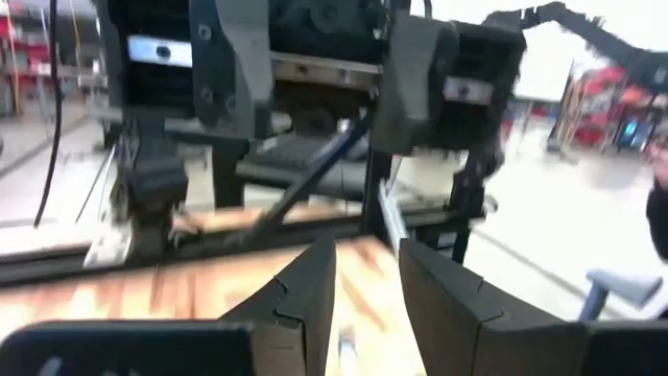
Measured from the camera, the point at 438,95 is 5.8 in away.
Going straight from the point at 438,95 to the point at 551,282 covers 93.4 in.
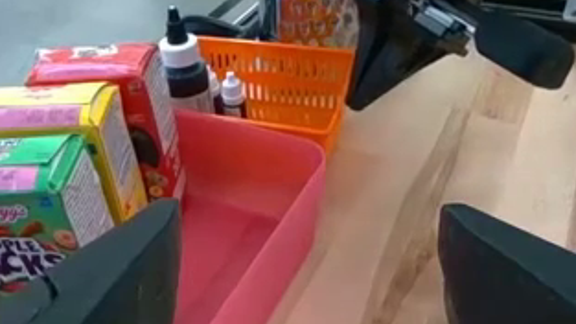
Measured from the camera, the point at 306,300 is 14.1 in away.
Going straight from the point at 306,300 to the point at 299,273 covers 0.8 in.
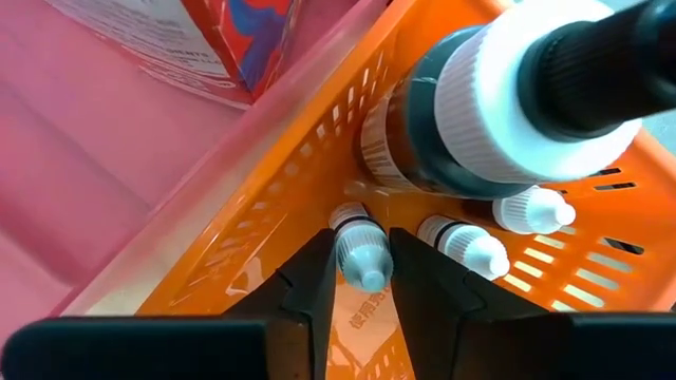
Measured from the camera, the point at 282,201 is 4.9 in away.
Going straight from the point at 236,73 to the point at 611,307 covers 5.0 in.
